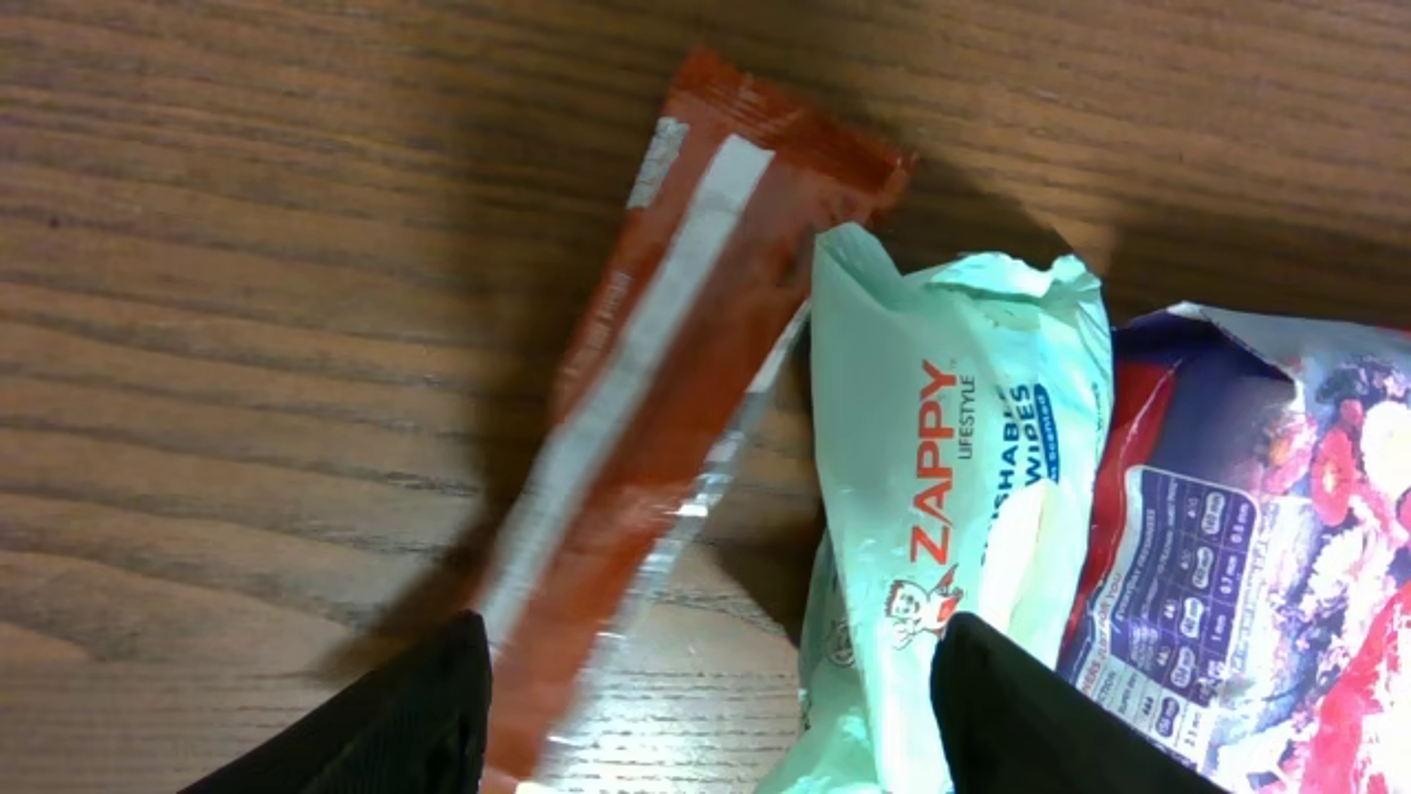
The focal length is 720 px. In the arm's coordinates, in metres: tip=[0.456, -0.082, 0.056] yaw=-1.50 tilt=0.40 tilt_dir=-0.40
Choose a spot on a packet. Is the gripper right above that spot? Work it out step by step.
Packet: at (962, 349)
Where the gripper would land: (666, 557)
Gap right in the image ≈ 0.047 m
Gap up in the image ≈ 0.040 m
Image right, in the arm's axes = (cos(yaw), sin(yaw)) = (cos(-1.50), sin(-1.50)) = (0.071, -0.997)
Image up, in the arm's axes = (-sin(yaw), cos(yaw)) = (0.997, 0.071)
Move = gap right · image right + gap up · image up = 0.047 · (0.071, -0.997) + 0.040 · (0.997, 0.071) = (0.043, -0.044) m
New position = tip + move = (0.456, -0.082) + (0.043, -0.044) = (0.499, -0.126) m
Distance to move = √(0.043² + (-0.044)²) = 0.062 m
Lined up (within 0.02 m)? 0.062 ≥ 0.02, so no
